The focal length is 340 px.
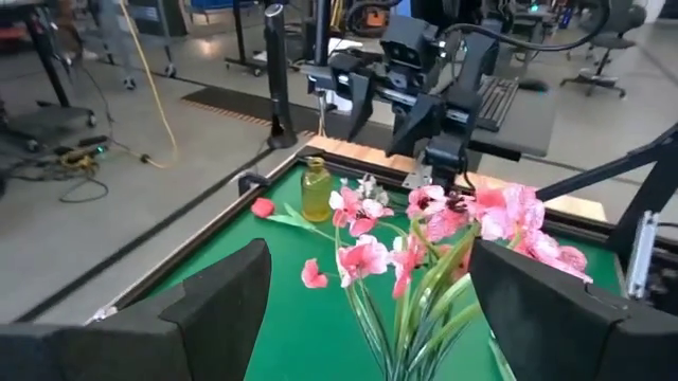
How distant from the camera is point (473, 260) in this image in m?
0.107

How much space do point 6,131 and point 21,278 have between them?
163.7 cm

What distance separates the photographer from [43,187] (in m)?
2.200

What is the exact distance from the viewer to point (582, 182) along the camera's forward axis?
2.072 ft

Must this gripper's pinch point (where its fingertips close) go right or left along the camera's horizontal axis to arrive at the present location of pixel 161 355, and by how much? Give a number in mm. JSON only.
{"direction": "left", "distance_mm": 38}

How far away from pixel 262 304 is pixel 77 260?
2.103m

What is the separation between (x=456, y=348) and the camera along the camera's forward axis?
1.627 feet

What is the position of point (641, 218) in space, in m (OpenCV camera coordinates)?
(0.541, 0.045, 0.613)

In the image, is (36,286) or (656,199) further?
(36,286)

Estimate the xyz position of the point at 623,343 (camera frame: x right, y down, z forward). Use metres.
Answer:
(0.046, 0.024, 0.055)

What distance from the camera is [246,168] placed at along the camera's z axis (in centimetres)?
248.9

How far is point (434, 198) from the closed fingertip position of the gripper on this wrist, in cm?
14.4

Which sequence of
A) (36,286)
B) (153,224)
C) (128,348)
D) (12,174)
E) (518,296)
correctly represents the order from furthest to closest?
(12,174) > (153,224) > (36,286) > (518,296) > (128,348)

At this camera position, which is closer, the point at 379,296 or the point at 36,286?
the point at 379,296

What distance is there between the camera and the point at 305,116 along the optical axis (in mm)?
3225

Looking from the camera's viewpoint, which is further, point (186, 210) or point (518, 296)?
point (186, 210)

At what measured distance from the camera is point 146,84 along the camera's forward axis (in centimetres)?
379.4

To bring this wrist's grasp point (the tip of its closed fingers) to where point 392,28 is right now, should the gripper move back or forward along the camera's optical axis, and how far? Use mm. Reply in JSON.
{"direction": "forward", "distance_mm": 250}

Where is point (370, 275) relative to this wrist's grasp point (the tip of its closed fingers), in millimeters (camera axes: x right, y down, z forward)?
(39, 126, 496)

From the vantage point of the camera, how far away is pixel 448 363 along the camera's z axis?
478 mm

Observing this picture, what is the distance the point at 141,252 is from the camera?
5.829 ft

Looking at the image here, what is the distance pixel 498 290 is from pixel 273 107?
2766mm

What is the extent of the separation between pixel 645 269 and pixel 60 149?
11.090 feet

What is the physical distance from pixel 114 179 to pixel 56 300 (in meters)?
1.009

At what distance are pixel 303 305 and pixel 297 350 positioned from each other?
7.8 cm

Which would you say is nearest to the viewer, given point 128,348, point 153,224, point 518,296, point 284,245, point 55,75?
point 128,348

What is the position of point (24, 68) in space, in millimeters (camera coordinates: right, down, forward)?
(-3375, -1336, 3617)
